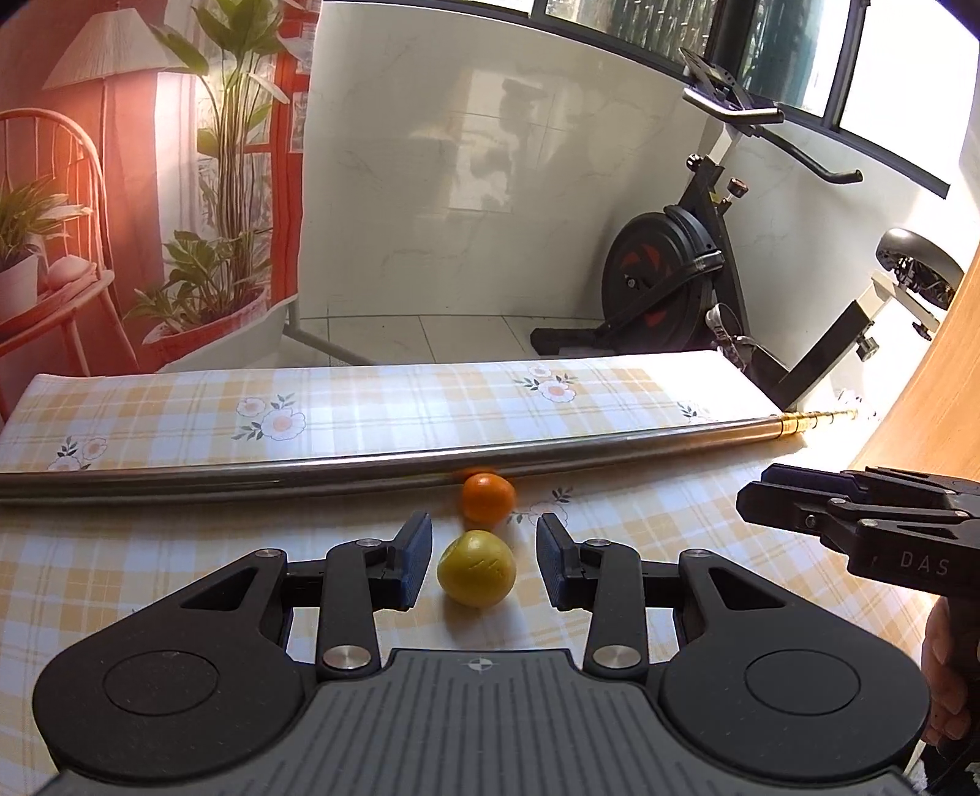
[request] How far from the camera would you say the small orange is? Give it in cm.
[reply] 30.9 cm
[request] In this picture, how far from the camera is the yellow-green citrus fruit? Give it in cm.
[reply] 25.0 cm
[request] Looking at the small orange, how wide is it? Give it in cm.
[reply] 3.8 cm
[request] Let me know the depth of the desk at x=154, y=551. Give it in cm.
[reply] 24.2 cm
[request] What's the distance from my viewpoint to the long metal pole? Give it in cm.
[reply] 31.1 cm
[request] How much is the distance from the yellow-green citrus fruit at x=476, y=568 to the desk? Give it in cm.
[reply] 21.9 cm
